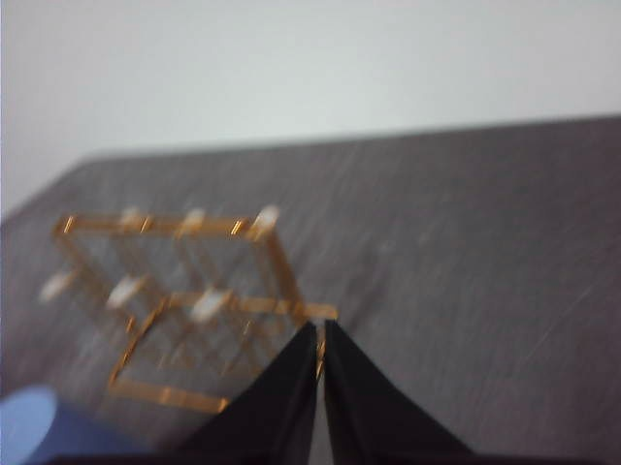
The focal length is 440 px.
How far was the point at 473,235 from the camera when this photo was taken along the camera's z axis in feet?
1.65

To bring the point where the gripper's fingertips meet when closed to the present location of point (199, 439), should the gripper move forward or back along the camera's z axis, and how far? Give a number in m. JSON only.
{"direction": "back", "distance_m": 0.053}

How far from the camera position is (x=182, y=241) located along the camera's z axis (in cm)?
63.9

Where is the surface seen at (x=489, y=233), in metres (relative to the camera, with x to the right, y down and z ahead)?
(0.195, 0.003, 0.498)

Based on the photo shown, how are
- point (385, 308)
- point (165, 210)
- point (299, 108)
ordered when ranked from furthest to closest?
point (299, 108) > point (165, 210) > point (385, 308)

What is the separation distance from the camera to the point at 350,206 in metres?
0.61

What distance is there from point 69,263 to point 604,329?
0.69 metres

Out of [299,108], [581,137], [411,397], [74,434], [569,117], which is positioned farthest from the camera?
[299,108]

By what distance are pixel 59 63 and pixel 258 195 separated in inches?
21.11

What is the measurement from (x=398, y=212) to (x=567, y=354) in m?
0.26

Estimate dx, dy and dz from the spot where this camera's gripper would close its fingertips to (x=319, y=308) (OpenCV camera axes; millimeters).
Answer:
(1, 55, 351)

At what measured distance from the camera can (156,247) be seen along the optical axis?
645 mm

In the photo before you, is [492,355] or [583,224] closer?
[492,355]

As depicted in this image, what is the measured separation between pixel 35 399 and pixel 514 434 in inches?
13.09

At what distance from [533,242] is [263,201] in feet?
1.24

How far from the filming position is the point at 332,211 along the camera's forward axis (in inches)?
23.93

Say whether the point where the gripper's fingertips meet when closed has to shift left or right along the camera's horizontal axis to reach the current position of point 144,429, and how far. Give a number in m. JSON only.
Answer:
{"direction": "left", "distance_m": 0.164}

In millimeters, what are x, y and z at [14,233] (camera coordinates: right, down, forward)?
(-552, 5, 797)

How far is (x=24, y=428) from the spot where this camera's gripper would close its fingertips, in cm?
24.2

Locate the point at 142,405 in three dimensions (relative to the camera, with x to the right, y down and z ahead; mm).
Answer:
(-173, 172, 433)

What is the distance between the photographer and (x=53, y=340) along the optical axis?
541 millimetres

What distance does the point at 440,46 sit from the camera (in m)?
0.63

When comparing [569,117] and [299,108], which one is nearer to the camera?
[569,117]

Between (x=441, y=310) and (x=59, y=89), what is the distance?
909mm

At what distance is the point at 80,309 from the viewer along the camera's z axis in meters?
0.58

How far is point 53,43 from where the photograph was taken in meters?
0.84

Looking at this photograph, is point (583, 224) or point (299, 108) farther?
point (299, 108)
